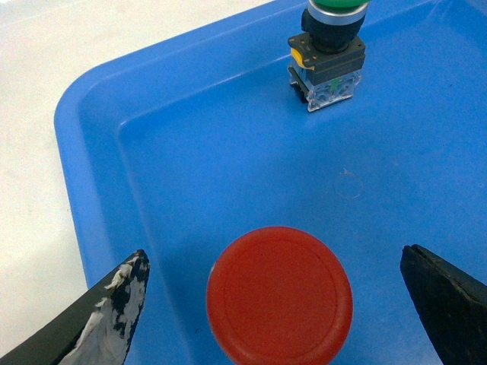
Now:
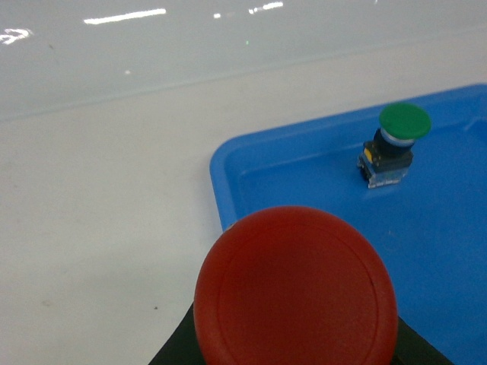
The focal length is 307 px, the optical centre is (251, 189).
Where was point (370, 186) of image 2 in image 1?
[311, 109]
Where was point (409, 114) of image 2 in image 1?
out of view
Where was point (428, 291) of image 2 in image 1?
hidden
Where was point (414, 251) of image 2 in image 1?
[383, 192]
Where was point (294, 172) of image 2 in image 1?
[200, 107]
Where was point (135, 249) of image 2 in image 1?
out of view
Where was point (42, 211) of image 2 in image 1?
out of view
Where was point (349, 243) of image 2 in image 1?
on the gripper
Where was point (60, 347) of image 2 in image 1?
out of view
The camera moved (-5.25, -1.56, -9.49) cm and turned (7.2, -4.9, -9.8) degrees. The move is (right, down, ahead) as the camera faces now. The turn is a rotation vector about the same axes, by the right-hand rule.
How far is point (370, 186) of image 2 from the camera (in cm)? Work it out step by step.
Same point in image 1: (311, 109)
Lens distortion: small
Corrected for the turn = (311, 109) rotated by (-7.2, 4.9, 9.8) degrees = (347, 161)
Disparity in y = 161 - 186 = -25 px
Pixels from centre = 161 - 189 = -28 px
Depth = (focal length * move down - pixels from centre * move ahead) / disparity = (307 * (-1.56) - (-28) * (-9.49)) / (-25) = (-478.92 - 265.72) / (-25) = -744.64 / (-25) = 29.8 cm
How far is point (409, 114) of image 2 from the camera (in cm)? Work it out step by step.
Same point in image 1: out of view, so can't triangulate
Estimated depth: about 24.4 cm
